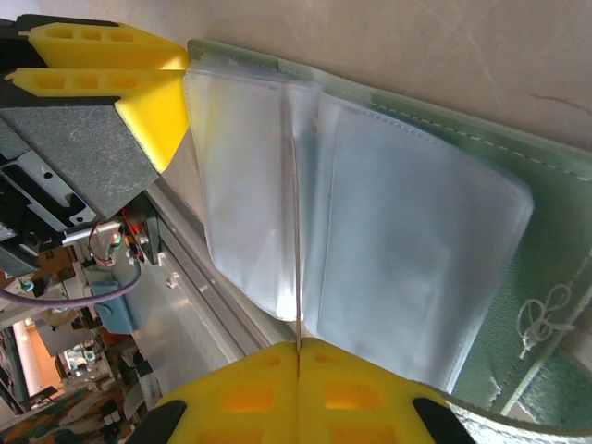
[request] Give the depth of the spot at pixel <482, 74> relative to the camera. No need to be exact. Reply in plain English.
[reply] The spot at pixel <482, 74> appears at a camera distance of 7 centimeters.
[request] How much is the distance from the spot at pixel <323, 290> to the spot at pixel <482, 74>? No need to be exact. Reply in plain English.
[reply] The distance from the spot at pixel <323, 290> to the spot at pixel <482, 74> is 8 centimeters.
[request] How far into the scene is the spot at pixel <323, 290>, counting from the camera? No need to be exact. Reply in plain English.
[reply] The spot at pixel <323, 290> sits 13 centimeters from the camera.
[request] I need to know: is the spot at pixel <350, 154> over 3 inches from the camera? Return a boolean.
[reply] true
